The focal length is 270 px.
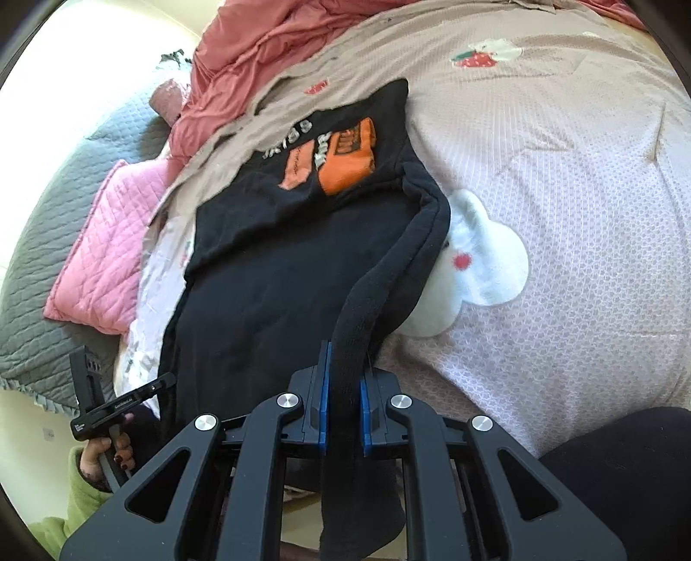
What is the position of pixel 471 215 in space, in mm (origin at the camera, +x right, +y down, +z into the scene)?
(85, -45, 157)

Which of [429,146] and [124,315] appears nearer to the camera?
[429,146]

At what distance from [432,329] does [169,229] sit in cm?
69.5

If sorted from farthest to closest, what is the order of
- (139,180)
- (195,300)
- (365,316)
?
(139,180) > (195,300) > (365,316)

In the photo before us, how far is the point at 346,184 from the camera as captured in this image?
22.7cm

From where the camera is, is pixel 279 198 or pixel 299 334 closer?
pixel 299 334

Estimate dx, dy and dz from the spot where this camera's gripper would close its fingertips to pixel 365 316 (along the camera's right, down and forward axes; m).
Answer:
(0.008, -0.024, -0.024)

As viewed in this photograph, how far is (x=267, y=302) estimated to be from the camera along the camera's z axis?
230 millimetres

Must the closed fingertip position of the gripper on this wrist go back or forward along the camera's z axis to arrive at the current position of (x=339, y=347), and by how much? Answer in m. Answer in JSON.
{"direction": "back", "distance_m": 0.030}

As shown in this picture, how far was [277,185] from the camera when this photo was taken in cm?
29.0

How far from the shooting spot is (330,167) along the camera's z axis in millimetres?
240

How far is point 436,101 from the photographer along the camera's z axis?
0.221 meters

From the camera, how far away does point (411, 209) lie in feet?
0.605

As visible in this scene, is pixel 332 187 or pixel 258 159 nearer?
pixel 332 187

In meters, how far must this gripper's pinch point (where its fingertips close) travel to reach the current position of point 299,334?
0.076

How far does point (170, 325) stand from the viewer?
0.334m

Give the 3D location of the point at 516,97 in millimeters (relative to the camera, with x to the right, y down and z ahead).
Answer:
(162, -174, 161)

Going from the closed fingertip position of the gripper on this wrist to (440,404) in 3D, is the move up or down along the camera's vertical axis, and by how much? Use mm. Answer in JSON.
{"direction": "down", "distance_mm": 32}

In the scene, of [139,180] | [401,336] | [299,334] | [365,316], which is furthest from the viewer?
[139,180]

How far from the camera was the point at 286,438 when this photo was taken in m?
0.065

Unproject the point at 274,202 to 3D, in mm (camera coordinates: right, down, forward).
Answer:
(-76, -90, 275)

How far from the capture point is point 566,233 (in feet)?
0.376

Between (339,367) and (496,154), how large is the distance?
7.35 inches

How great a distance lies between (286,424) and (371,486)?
57 millimetres

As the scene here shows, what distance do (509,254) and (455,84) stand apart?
0.712 ft

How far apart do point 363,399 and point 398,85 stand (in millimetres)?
313

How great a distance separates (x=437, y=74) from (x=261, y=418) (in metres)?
0.367
